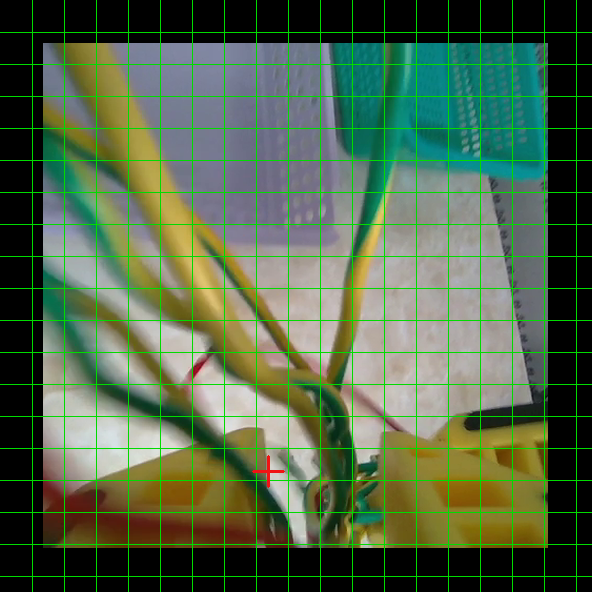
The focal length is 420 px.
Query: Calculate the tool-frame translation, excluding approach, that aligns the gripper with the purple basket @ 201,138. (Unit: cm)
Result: left by 9.9cm / up by 4.3cm
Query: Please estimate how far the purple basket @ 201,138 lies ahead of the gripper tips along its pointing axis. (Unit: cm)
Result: around 28.5cm
